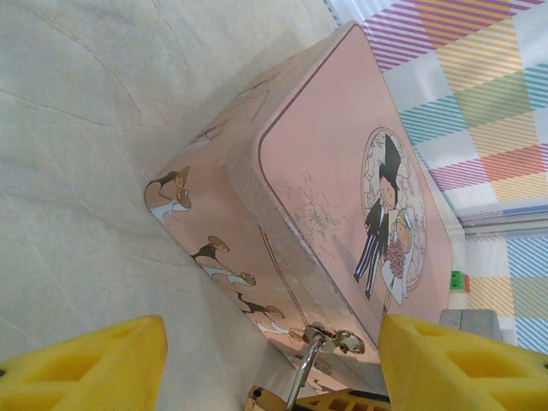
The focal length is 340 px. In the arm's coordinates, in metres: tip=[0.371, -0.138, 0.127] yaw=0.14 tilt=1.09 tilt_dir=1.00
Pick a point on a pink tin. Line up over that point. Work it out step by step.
Pink tin: at (342, 171)
Going straight down, the gripper lands at: (94, 321)
Gap right in the picture ~ 0.083 m
Gap up in the picture ~ 0.077 m
Picture right, in the arm's axes = (cos(yaw), sin(yaw)) = (cos(0.14), sin(0.14)) = (0.990, 0.140)
Picture up, in the arm's axes = (-sin(yaw), cos(yaw)) = (-0.140, 0.990)
Move = gap right * picture right + gap up * picture up = 0.083 * (0.990, 0.140) + 0.077 * (-0.140, 0.990) = (0.071, 0.088) m
Goal = tip + move = (0.371, -0.138) + (0.071, 0.088) = (0.442, -0.050) m
Distance to move = sqrt(0.071**2 + 0.088**2) = 0.113 m
Lined up to begin with (within 0.02 m)? 0.113 >= 0.02, so no
